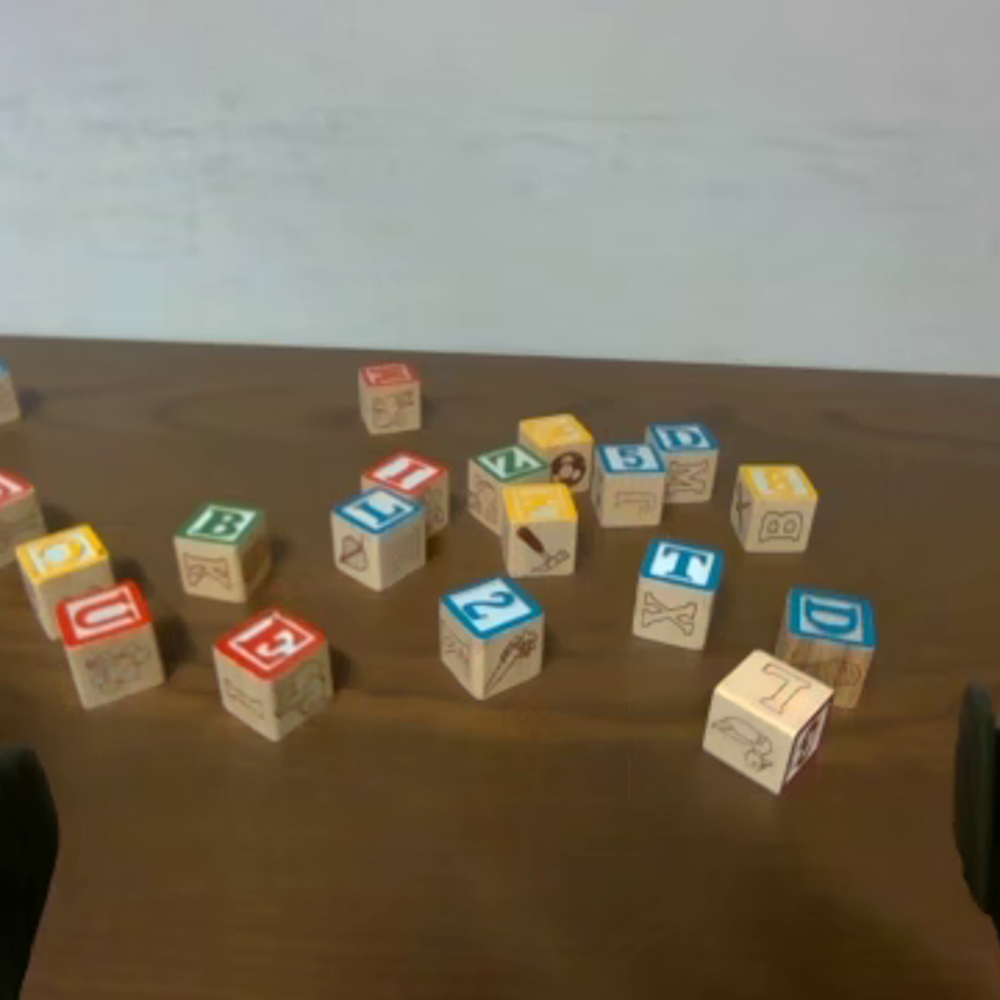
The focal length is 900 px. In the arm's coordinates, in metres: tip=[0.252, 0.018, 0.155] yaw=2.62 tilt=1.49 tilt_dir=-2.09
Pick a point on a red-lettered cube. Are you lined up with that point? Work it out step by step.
Red-lettered cube: at (270, 654)
Spot straight below the gripper: below the image
Offset right in the image ≈ -0.080 m
Offset up in the image ≈ 0.180 m
Image right, in the arm's axes = (cos(yaw), sin(yaw)) = (cos(2.62), sin(2.62)) = (-0.867, 0.498)
Image up, in the arm's axes = (-sin(yaw), cos(yaw)) = (-0.498, -0.867)
Move = offset right × image right + offset up × image up = -0.080 × (-0.867, 0.498) + 0.180 × (-0.498, -0.867) = (-0.020, -0.196) m
Target = tip + move = (0.252, 0.018) + (-0.020, -0.196) = (0.232, -0.178) m
Length of the move = √((-0.020)² + (-0.196)²) = 0.197 m
Lined up (within 0.02 m)? 0.197 ≥ 0.02, so no
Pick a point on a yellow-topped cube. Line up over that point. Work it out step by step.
Yellow-topped cube: at (537, 504)
Spot straight below the gripper: below the image
Offset right in the image ≈ 0.016 m
Offset up in the image ≈ 0.280 m
Image right, in the arm's axes = (cos(yaw), sin(yaw)) = (cos(2.62), sin(2.62)) = (-0.867, 0.498)
Image up, in the arm's axes = (-sin(yaw), cos(yaw)) = (-0.498, -0.867)
Move = offset right × image right + offset up × image up = 0.016 × (-0.867, 0.498) + 0.280 × (-0.498, -0.867) = (-0.153, -0.235) m
Target = tip + move = (0.252, 0.018) + (-0.153, -0.235) = (0.099, -0.217) m
Length of the move = √((-0.153)² + (-0.235)²) = 0.280 m
Lined up before moving (within 0.02 m)? 0.280 ≥ 0.02, so no
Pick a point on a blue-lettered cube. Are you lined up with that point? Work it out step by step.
Blue-lettered cube: at (493, 620)
Spot straight below the gripper: below the image
Offset right in the image ≈ -0.003 m
Offset up in the image ≈ 0.200 m
Image right, in the arm's axes = (cos(yaw), sin(yaw)) = (cos(2.62), sin(2.62)) = (-0.867, 0.498)
Image up, in the arm's axes = (-sin(yaw), cos(yaw)) = (-0.498, -0.867)
Move = offset right × image right + offset up × image up = -0.003 × (-0.867, 0.498) + 0.200 × (-0.498, -0.867) = (-0.097, -0.175) m
Target = tip + move = (0.252, 0.018) + (-0.097, -0.175) = (0.155, -0.157) m
Length of the move = √((-0.097)² + (-0.175)²) = 0.200 m
Lined up (within 0.02 m)? 0.200 ≥ 0.02, so no
